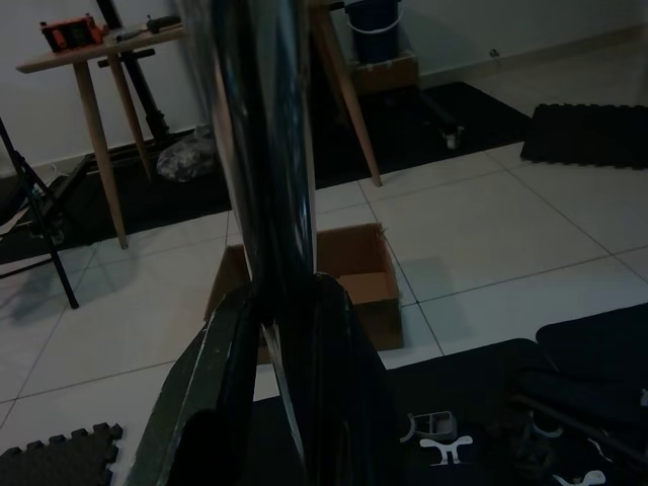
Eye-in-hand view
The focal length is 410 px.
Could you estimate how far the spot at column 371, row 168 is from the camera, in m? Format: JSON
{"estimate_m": 1.617}
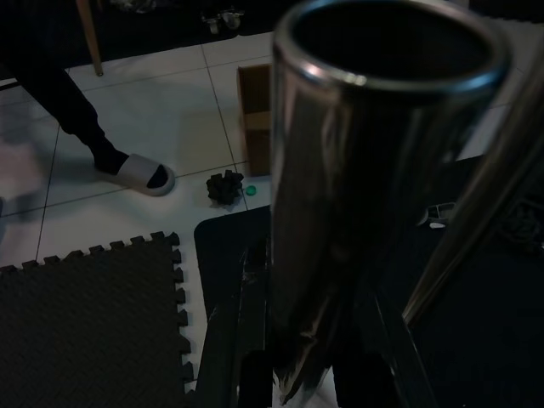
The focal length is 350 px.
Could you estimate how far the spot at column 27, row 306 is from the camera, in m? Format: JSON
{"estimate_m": 0.791}
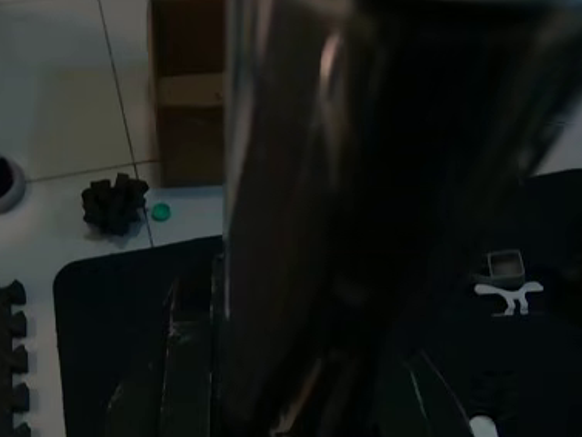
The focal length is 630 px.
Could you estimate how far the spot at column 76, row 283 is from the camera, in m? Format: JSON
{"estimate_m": 0.880}
